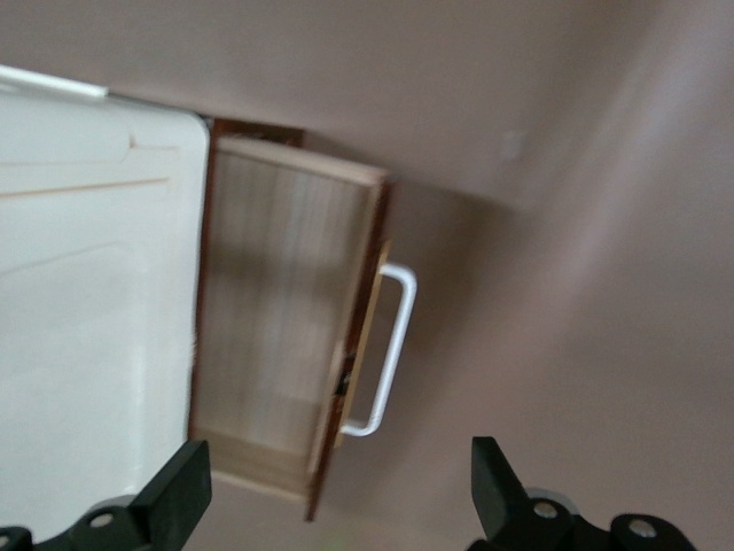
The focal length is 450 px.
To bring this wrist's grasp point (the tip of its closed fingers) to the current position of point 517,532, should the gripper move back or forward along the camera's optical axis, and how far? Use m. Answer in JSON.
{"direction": "back", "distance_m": 0.069}

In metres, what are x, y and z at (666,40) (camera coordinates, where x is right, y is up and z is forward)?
(0.275, 0.224, 0.411)

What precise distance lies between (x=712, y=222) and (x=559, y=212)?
0.149m

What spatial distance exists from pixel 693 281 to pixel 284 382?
44.0cm

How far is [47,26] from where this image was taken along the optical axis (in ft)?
1.688

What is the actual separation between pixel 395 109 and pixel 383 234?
18.4 cm

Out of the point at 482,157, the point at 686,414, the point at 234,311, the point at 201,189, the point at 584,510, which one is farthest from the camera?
the point at 584,510

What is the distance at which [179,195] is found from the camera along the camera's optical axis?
1.035 feet

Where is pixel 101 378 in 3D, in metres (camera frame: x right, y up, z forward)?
(-0.170, -0.061, 0.279)

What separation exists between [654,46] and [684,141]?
9.5cm

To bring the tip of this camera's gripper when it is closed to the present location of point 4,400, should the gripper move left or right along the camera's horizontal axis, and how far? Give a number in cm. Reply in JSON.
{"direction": "left", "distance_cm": 16.5}

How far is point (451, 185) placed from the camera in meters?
0.485

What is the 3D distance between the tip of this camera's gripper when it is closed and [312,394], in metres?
0.291

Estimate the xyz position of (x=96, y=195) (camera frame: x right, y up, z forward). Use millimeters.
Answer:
(-148, 47, 239)

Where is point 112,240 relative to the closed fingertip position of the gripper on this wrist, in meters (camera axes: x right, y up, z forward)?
(-0.140, 0.077, 0.098)

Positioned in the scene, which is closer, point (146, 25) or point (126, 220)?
point (126, 220)

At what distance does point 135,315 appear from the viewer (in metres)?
0.300

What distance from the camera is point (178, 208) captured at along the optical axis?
31.8cm

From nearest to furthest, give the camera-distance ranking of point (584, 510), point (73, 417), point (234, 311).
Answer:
1. point (73, 417)
2. point (234, 311)
3. point (584, 510)

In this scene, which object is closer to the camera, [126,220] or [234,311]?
[126,220]

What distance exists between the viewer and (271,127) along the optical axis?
1.421 feet

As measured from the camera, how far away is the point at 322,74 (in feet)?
1.558

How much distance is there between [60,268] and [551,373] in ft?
1.622

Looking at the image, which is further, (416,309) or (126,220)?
(416,309)

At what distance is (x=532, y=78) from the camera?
17.33 inches

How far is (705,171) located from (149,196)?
50.0 centimetres

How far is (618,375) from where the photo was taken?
1.686 ft
